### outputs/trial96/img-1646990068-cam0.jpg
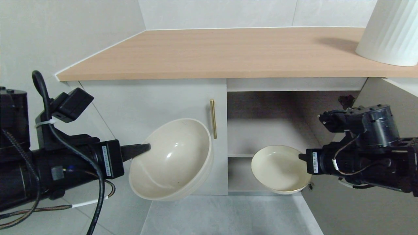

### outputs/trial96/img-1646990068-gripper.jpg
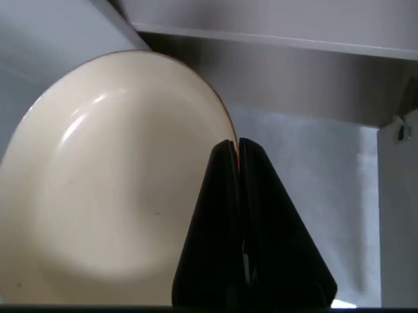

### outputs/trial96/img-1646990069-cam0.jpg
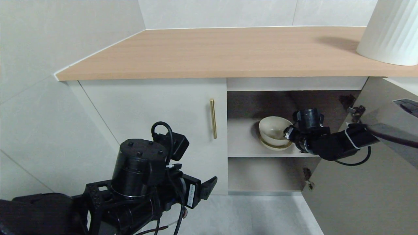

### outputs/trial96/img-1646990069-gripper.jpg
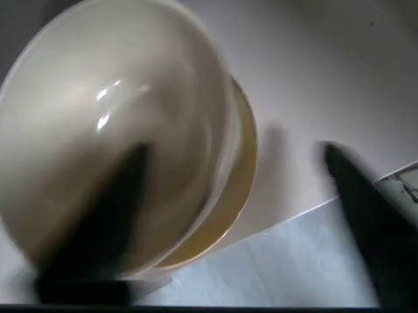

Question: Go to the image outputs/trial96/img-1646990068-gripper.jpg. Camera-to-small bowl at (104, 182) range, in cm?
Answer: 16.5 cm or so.

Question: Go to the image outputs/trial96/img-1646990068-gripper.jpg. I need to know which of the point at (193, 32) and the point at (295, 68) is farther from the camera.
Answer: the point at (295, 68)

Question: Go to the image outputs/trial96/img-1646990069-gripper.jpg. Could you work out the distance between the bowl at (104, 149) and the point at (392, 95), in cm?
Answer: Approximately 16.7 cm.

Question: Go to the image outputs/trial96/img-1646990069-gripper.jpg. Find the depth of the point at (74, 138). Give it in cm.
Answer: It's 15.5 cm away.

